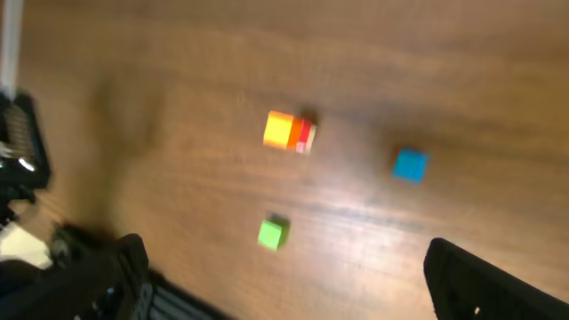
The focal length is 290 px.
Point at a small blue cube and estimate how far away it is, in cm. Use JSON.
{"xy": [409, 164], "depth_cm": 27.9}
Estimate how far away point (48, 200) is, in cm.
53.2
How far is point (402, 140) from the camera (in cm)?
30.6
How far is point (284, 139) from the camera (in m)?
0.281
